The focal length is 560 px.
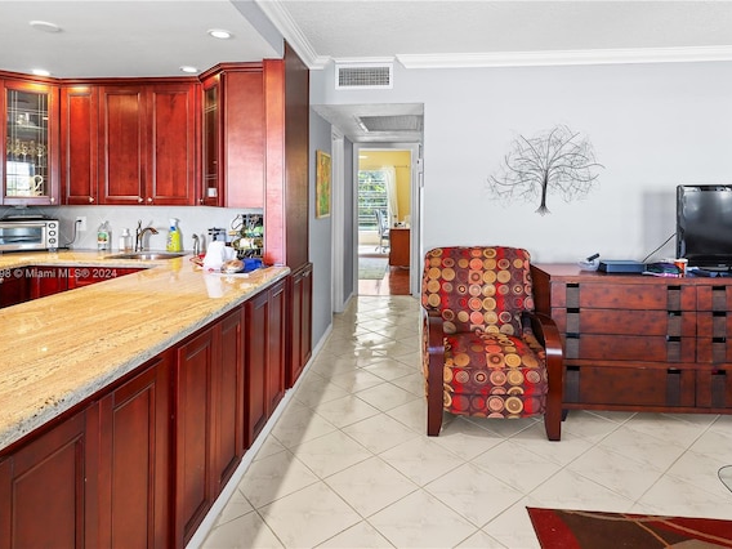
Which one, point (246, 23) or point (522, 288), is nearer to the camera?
point (246, 23)

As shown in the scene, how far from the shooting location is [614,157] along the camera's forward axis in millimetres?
4071

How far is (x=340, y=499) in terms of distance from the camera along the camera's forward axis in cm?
245

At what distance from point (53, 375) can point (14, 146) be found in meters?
3.56

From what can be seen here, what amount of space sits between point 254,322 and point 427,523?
1.20m

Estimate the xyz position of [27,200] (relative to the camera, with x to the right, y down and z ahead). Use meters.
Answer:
(-2.52, -0.55, 4.16)

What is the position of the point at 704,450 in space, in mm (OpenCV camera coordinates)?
(1816, 944, 3002)

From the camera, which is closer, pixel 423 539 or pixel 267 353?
pixel 423 539

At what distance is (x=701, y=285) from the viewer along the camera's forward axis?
3309mm

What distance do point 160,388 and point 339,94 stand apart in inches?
125

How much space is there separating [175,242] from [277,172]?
4.74 ft

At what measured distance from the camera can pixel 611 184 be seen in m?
4.09

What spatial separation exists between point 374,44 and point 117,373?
3.14 metres

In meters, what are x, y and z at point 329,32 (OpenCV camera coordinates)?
(-0.24, -1.55, 3.58)

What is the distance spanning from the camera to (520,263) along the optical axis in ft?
12.1

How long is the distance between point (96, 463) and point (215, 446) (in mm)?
905

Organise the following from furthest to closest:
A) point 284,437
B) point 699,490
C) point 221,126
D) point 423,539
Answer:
point 221,126 → point 284,437 → point 699,490 → point 423,539

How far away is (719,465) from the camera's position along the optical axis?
2821 mm

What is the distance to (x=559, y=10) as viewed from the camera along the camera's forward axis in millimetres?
3174

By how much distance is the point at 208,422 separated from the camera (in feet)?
6.90

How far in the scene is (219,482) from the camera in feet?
7.46

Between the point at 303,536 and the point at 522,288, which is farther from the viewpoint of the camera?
the point at 522,288

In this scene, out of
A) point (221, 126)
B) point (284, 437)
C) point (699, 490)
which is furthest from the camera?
point (221, 126)
